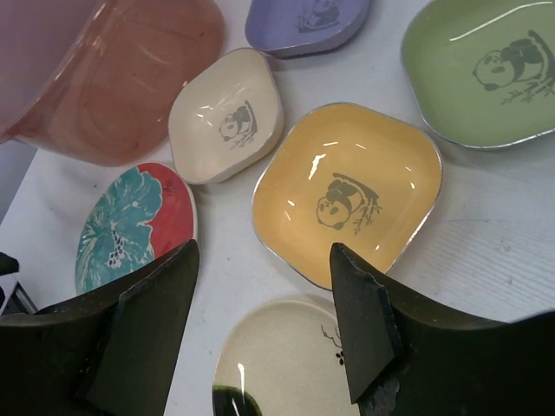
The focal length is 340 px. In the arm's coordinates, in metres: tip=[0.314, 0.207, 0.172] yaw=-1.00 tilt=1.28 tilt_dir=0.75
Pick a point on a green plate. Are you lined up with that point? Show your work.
Green plate: at (479, 61)
Where the gripper would land if it went straight down: (366, 289)
Error right in the image ≈ 0.111 m
Error up in the image ≈ 0.177 m
Image right, in the arm's axes = (cos(yaw), sin(yaw)) = (cos(-1.00), sin(-1.00)) = (0.540, -0.841)
Image up, in the arm's axes = (-sin(yaw), cos(yaw)) = (0.841, 0.540)
Move = error right * image right + error up * image up = 0.111 * (0.540, -0.841) + 0.177 * (0.841, 0.540) = (0.209, 0.002) m
New position = tip + move = (0.314, 0.207) + (0.209, 0.002) = (0.523, 0.209) m
Length of the move = sqrt(0.209^2 + 0.002^2) = 0.209 m
Lined up (within 0.02 m)? 0.209 >= 0.02, so no
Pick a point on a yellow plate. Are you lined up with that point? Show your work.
Yellow plate: at (353, 177)
Where the gripper would land if it went straight down: (366, 289)
Error right in the image ≈ -0.002 m
Error up in the image ≈ 0.099 m
Image right, in the arm's axes = (cos(yaw), sin(yaw)) = (cos(-1.00), sin(-1.00)) = (0.540, -0.841)
Image up, in the arm's axes = (-sin(yaw), cos(yaw)) = (0.841, 0.540)
Move = error right * image right + error up * image up = -0.002 * (0.540, -0.841) + 0.099 * (0.841, 0.540) = (0.082, 0.055) m
New position = tip + move = (0.314, 0.207) + (0.082, 0.055) = (0.396, 0.262) m
Length of the move = sqrt(0.082^2 + 0.055^2) = 0.099 m
Lined up (within 0.02 m)? 0.099 >= 0.02, so no
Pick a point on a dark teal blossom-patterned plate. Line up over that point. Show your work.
Dark teal blossom-patterned plate: at (143, 217)
Where the gripper would land if it went straight down: (366, 289)
Error right in the image ≈ -0.271 m
Error up in the image ≈ 0.102 m
Image right, in the arm's axes = (cos(yaw), sin(yaw)) = (cos(-1.00), sin(-1.00)) = (0.540, -0.841)
Image up, in the arm's axes = (-sin(yaw), cos(yaw)) = (0.841, 0.540)
Move = error right * image right + error up * image up = -0.271 * (0.540, -0.841) + 0.102 * (0.841, 0.540) = (-0.061, 0.283) m
New position = tip + move = (0.314, 0.207) + (-0.061, 0.283) = (0.253, 0.490) m
Length of the move = sqrt((-0.061)^2 + 0.283^2) = 0.289 m
Lined up already (within 0.02 m)? 0.289 >= 0.02, so no
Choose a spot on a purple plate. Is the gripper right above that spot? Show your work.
Purple plate: at (284, 28)
Where the gripper would land if it went straight down: (366, 289)
Error right in the image ≈ -0.067 m
Error up in the image ≈ 0.301 m
Image right, in the arm's axes = (cos(yaw), sin(yaw)) = (cos(-1.00), sin(-1.00)) = (0.540, -0.841)
Image up, in the arm's axes = (-sin(yaw), cos(yaw)) = (0.841, 0.540)
Move = error right * image right + error up * image up = -0.067 * (0.540, -0.841) + 0.301 * (0.841, 0.540) = (0.217, 0.219) m
New position = tip + move = (0.314, 0.207) + (0.217, 0.219) = (0.531, 0.426) m
Length of the move = sqrt(0.217^2 + 0.219^2) = 0.308 m
Lined up (within 0.02 m)? 0.308 >= 0.02, so no
